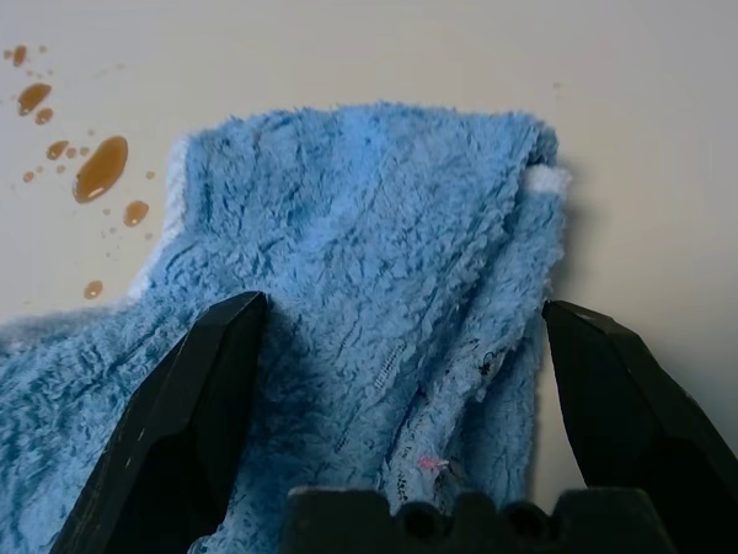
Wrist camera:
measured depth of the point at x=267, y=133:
14.3 centimeters.
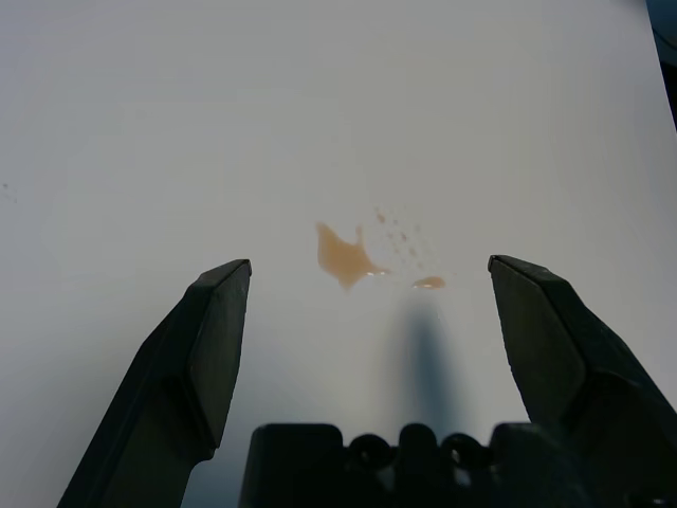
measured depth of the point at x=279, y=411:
14.6 centimeters.
